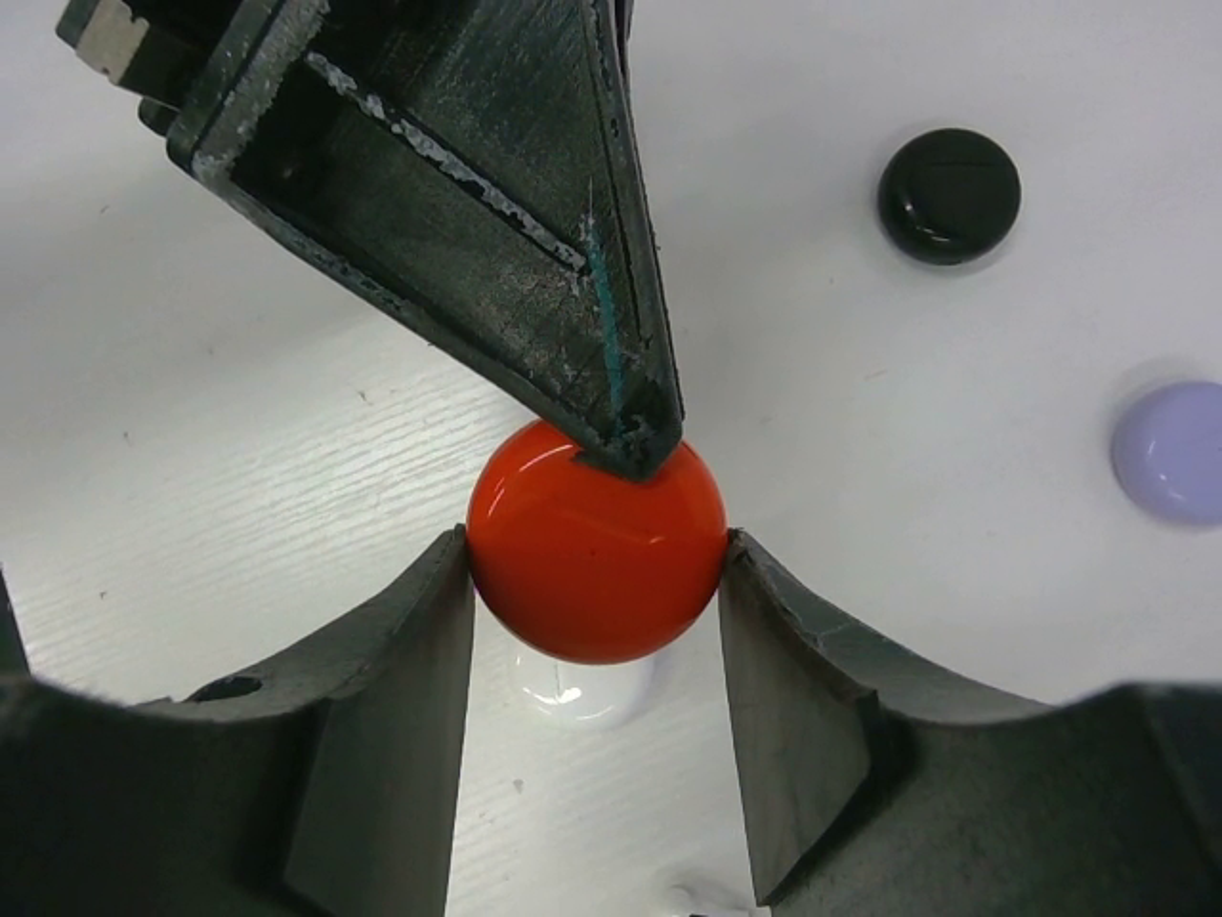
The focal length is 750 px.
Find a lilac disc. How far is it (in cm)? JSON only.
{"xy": [1169, 438], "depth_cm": 24.6}
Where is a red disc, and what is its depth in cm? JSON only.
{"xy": [596, 564], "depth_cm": 13.2}
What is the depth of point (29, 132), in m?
0.29
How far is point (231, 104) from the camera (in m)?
0.10
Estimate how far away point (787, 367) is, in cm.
27.1
